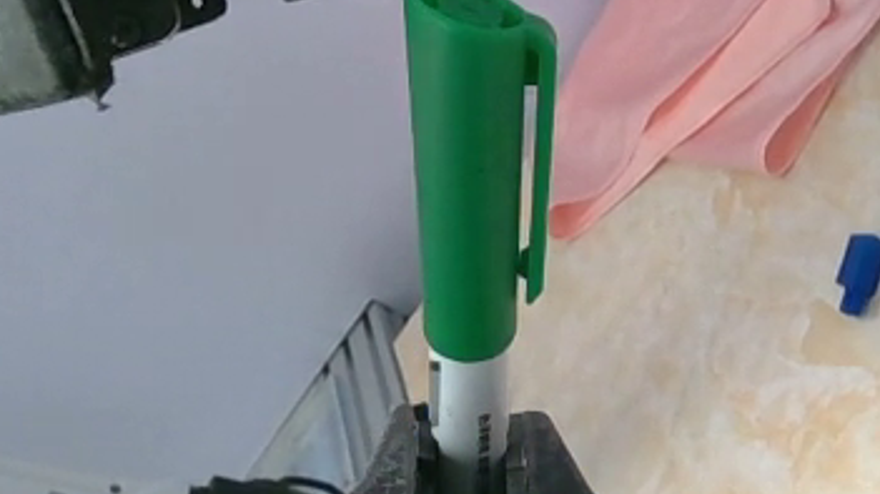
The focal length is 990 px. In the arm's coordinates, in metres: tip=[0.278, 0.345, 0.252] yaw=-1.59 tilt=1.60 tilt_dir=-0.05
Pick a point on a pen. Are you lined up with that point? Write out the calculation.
Pen: at (477, 48)
Spot straight below the gripper: (489, 427)
Offset right in the image ≈ 0.055 m
Offset up in the image ≈ -0.008 m (as if seen from straight overhead; perspective puts the point's pixel above the landing spot)
Image right, in the arm's axes = (cos(yaw), sin(yaw)) = (cos(-1.59), sin(-1.59)) = (-0.019, -1.000)
Image up, in the arm's axes = (-sin(yaw), cos(yaw)) = (1.000, -0.019)
Move = offset right × image right + offset up × image up = 0.055 × (-0.019, -1.000) + (-0.008) × (1.000, -0.019) = (-0.009, -0.055) m
Goal = tip + move = (0.278, 0.345) + (-0.009, -0.055) = (0.269, 0.290) m
Length of the move = √((-0.009)² + (-0.055)²) = 0.056 m
Lined up (within 0.02 m)? 0.056 ≥ 0.02, so no
